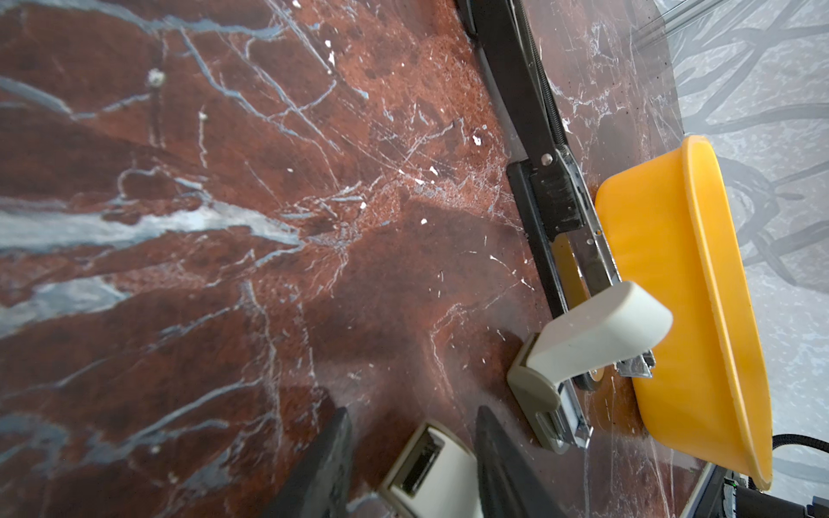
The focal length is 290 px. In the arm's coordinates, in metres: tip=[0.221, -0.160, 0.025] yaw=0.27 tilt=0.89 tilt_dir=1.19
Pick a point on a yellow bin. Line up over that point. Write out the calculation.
Yellow bin: at (704, 400)
Spot straight below the gripper: (380, 412)
Error right in the picture ≈ 0.233 m
Error up in the picture ≈ -0.021 m (measured parallel to the ground, though from here the point appears above the landing spot)
Picture right, in the arm's axes = (cos(yaw), sin(yaw)) = (cos(0.27), sin(0.27)) = (0.964, 0.267)
Picture up, in the arm's axes = (-sin(yaw), cos(yaw)) = (-0.267, 0.964)
Move = error right × picture right + error up × picture up = 0.233 × (0.964, 0.267) + (-0.021) × (-0.267, 0.964) = (0.230, 0.042) m
New position = tip + move = (0.221, -0.160) + (0.230, 0.042) = (0.451, -0.118) m
Length of the move = √(0.230² + 0.042²) = 0.234 m
Lined up already (within 0.02 m)? 0.234 ≥ 0.02, so no
